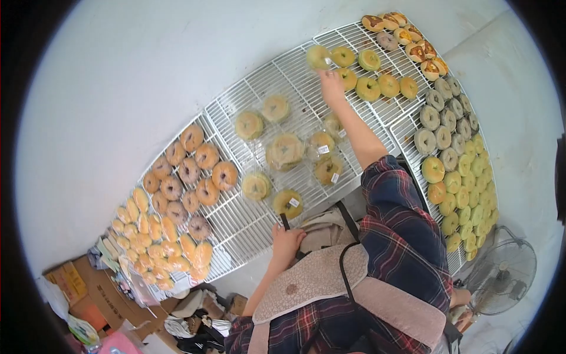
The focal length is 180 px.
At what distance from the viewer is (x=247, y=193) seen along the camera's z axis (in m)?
0.59

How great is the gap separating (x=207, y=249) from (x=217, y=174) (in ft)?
1.00

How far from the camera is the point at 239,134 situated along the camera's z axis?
1.900ft

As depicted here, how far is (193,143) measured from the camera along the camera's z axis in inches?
22.88

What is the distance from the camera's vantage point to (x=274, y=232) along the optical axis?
1.673ft

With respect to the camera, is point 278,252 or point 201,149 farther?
point 201,149

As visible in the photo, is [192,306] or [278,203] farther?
[192,306]

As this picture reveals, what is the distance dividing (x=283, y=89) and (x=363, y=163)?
0.42m

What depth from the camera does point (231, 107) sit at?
62.0 cm

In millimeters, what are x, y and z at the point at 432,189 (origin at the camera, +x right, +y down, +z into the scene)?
(565, 40, 577)

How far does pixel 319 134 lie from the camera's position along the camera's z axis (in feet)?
1.81

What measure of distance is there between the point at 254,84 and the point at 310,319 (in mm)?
710

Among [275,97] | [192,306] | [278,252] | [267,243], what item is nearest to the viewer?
[278,252]

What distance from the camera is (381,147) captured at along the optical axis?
36.3 centimetres

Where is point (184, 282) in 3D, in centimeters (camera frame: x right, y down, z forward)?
(-54.8, 52.1, 68.2)

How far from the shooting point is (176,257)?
2.060 feet

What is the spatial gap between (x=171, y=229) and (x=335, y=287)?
70.0 centimetres

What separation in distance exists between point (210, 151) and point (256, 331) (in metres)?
0.56

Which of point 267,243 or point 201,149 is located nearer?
point 201,149

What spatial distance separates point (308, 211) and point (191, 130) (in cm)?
53.2

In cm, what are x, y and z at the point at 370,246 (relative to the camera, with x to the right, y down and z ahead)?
(12.2, 10.5, 25.5)

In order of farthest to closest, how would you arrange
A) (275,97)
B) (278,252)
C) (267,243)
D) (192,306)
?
(192,306) → (267,243) → (275,97) → (278,252)

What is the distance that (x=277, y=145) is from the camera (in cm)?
53.5
